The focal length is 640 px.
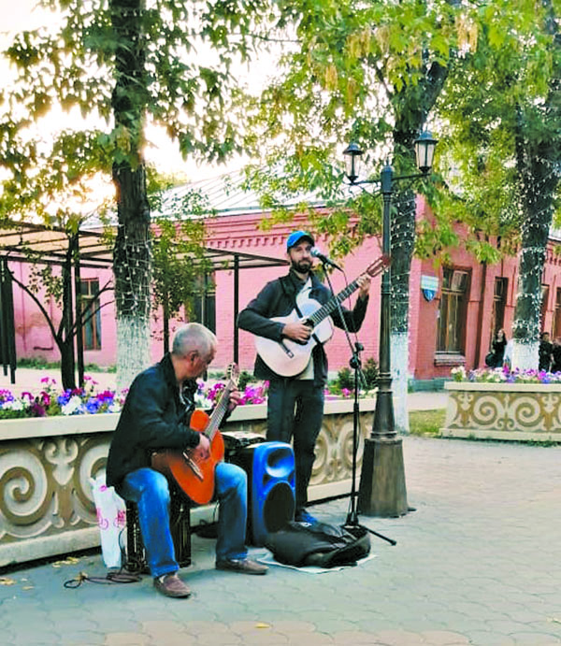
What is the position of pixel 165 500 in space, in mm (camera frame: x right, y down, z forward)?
(-663, 1020, 3672)

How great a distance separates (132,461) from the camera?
376cm

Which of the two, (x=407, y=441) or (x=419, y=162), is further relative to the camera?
(x=407, y=441)

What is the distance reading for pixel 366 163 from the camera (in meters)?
9.80

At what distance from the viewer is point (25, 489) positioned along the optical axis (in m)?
4.03

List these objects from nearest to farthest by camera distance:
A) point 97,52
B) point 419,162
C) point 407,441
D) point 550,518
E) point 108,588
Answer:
point 108,588 < point 97,52 < point 550,518 < point 419,162 < point 407,441

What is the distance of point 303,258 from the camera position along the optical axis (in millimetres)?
4879

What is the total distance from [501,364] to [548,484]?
10.3m

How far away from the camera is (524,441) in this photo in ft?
31.4

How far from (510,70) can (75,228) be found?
23.3 feet

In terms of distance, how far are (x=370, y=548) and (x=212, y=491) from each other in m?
1.31

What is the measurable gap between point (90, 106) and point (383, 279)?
107 inches

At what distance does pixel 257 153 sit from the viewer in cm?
677

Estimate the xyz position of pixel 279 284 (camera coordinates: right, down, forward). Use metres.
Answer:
(-0.01, -0.30, 4.96)

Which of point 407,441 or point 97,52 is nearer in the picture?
point 97,52

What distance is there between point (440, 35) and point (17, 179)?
3.75m

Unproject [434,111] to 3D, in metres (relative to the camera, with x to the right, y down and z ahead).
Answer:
(2.78, -3.81, 11.55)

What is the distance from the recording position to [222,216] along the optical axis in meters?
19.8

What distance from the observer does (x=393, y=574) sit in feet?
13.5

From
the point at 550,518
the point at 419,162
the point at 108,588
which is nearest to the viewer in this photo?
the point at 108,588

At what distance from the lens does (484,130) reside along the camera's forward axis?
38.4ft

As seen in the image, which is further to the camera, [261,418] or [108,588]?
[261,418]

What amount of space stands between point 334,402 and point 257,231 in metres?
13.6
